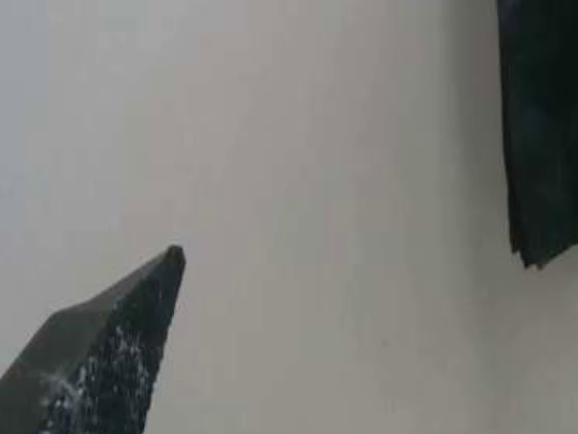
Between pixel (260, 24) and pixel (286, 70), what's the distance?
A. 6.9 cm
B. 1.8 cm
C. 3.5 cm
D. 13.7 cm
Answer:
C
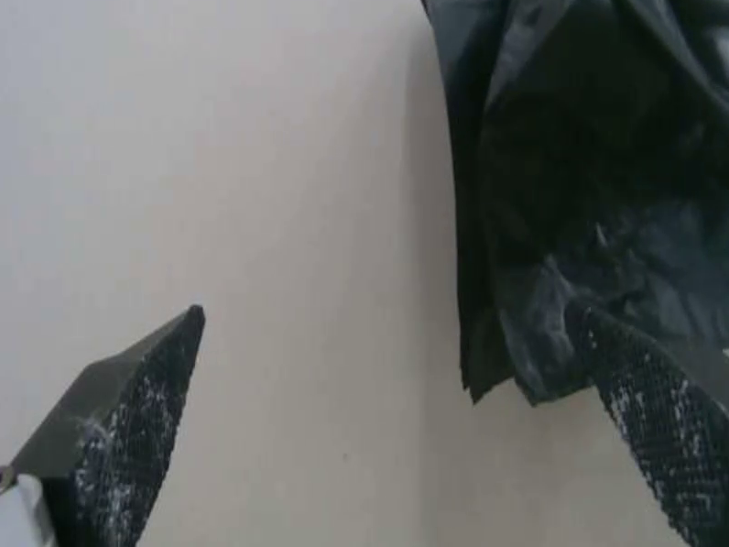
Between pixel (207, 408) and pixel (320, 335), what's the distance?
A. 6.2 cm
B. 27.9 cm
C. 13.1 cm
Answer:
C
